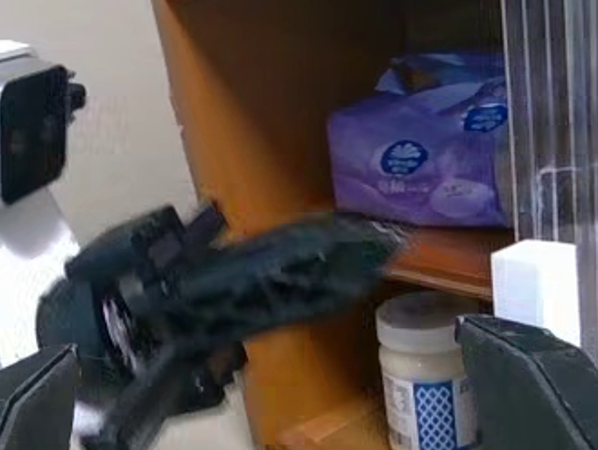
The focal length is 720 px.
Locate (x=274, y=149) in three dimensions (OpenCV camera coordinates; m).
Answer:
(-0.014, -0.041, 0.410)

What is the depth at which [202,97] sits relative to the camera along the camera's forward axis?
1.261ft

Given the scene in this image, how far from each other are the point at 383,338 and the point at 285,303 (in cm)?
20.4

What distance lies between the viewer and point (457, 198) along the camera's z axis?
0.344 m

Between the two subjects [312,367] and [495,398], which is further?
[312,367]

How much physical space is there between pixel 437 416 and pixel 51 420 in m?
0.330

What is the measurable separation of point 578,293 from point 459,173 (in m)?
0.099

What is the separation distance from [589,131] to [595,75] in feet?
0.056

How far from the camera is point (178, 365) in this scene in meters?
0.199

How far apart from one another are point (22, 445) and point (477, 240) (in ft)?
0.951

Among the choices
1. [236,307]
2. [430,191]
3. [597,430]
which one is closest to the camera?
[597,430]

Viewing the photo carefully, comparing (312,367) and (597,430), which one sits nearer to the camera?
(597,430)

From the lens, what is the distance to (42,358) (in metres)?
0.095

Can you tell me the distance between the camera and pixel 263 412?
43.9cm

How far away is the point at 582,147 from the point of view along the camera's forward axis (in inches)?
9.57

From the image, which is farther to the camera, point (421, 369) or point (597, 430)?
point (421, 369)

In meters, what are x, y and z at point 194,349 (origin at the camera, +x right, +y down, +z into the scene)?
(-0.030, 0.036, 0.201)

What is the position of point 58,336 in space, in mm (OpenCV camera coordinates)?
(-74, 34, 210)

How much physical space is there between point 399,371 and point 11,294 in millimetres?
236

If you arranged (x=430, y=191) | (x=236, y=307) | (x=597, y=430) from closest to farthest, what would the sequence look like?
(x=597, y=430)
(x=236, y=307)
(x=430, y=191)

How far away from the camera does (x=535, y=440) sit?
86mm

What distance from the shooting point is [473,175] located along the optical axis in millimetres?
335

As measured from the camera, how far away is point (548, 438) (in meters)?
0.083
